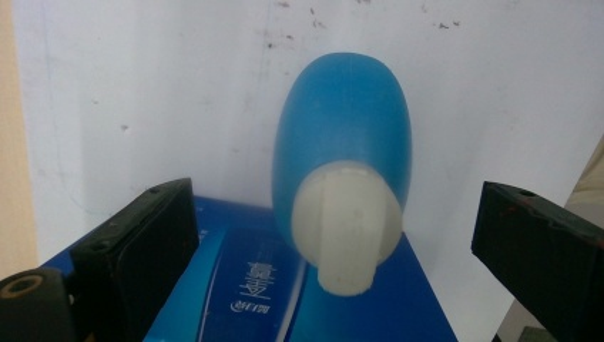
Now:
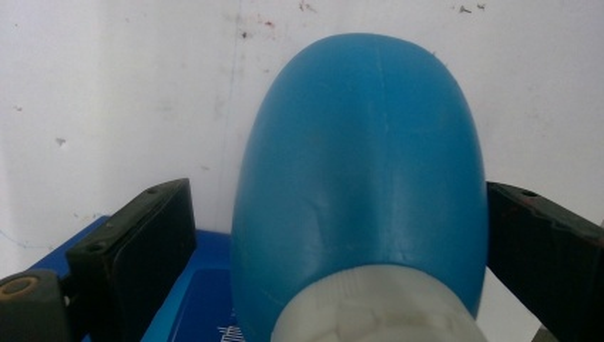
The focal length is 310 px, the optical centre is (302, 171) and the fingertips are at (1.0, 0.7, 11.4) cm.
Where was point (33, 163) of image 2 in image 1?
[102, 145]
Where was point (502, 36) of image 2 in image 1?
[474, 46]
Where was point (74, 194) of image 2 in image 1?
[132, 170]
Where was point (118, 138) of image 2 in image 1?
[169, 126]
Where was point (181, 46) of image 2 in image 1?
[221, 54]
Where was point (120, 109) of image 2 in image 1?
[172, 102]
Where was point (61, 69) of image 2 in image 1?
[129, 71]
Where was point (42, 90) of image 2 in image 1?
[113, 88]
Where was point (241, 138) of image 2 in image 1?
[265, 128]
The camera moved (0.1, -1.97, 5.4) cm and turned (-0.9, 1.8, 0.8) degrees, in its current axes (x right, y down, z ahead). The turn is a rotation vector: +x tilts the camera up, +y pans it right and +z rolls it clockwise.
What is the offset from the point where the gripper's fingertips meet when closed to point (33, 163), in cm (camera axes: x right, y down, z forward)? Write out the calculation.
In image 1: (102, 145)
Lens distortion: small
With the camera's turn undone = (102, 145) rotated by (0.9, -1.8, -0.8) degrees = (87, 142)
Shift in x = 87 - 33 = 54 px
Pixels from centre = 87 - 302 = -215 px
Depth = (focal length * move right - pixels from centre * move ahead) / shift = (310 * 0.1 - (-215) * 5.4) / 54 = (31 - (-1161)) / 54 = 1192 / 54 = 22.1 cm
Right of the camera: about -19.4 cm
Down from the camera: about -0.6 cm
Offset = (right, down, depth) - fingertips = (-19.4, -0.6, 22.1) - (1.0, 0.7, 11.4) = (-20.4, -1.3, 10.7) cm
Would closing now pinch that exact spot? no
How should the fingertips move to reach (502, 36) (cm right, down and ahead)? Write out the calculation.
In image 1: (474, 46)
Lens distortion: small
With the camera's turn undone = (474, 46) rotated by (0.9, -1.8, -0.8) degrees = (461, 40)
Shift in x = 461 - 502 = -41 px
Pixels from centre = 461 - 302 = 159 px
Depth = (focal length * move right - pixels from centre * move ahead) / shift = (310 * 0.1 - 159 * 5.4) / (-41) = (31 - 858.6) / (-41) = -827.6 / (-41) = 20.2 cm
Right of the camera: about 13.2 cm
Down from the camera: about -8.9 cm
Offset = (right, down, depth) - fingertips = (13.2, -8.9, 20.2) - (1.0, 0.7, 11.4) = (12.2, -9.6, 8.8) cm
Would closing now pinch that exact spot? no
